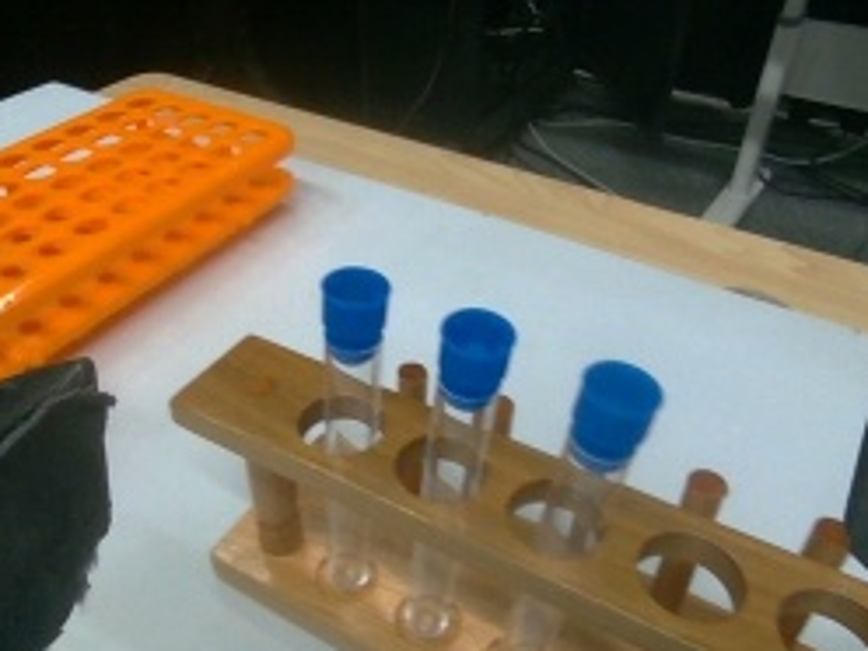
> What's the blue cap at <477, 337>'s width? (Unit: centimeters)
1.3 cm
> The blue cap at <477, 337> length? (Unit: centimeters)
2.2 cm
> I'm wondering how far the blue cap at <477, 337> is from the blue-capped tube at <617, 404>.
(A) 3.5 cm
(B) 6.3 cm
(A) 3.5 cm
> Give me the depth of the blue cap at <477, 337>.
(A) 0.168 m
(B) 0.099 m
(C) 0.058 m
(A) 0.168 m
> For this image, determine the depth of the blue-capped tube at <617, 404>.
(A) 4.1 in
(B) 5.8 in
(B) 5.8 in
